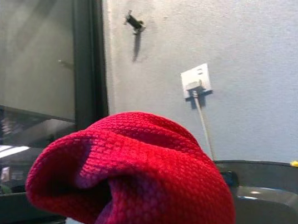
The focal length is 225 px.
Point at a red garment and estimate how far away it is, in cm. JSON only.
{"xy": [146, 189], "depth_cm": 6.1}
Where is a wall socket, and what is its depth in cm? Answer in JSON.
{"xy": [196, 81], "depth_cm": 64.7}
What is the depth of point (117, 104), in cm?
86.4
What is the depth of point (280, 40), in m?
0.52
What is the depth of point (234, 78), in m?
0.58
